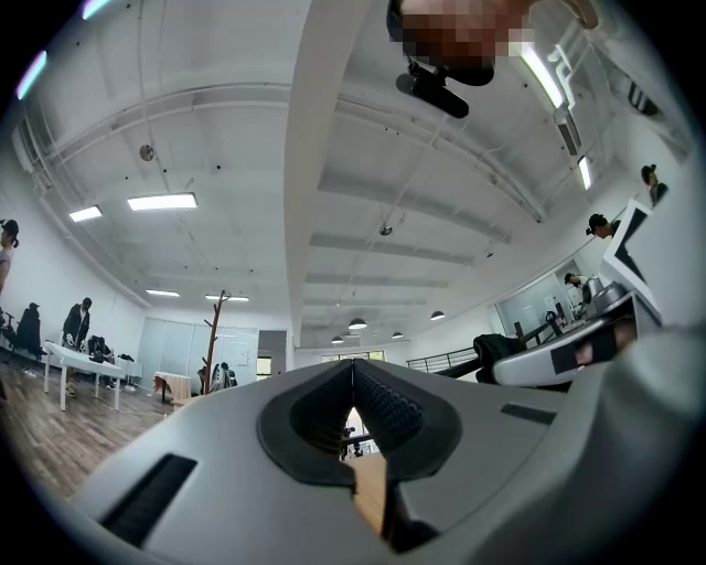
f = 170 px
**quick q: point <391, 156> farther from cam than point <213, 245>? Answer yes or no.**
no

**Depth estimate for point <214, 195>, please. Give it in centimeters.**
220

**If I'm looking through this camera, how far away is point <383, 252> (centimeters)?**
402

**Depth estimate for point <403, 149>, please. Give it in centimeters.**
201

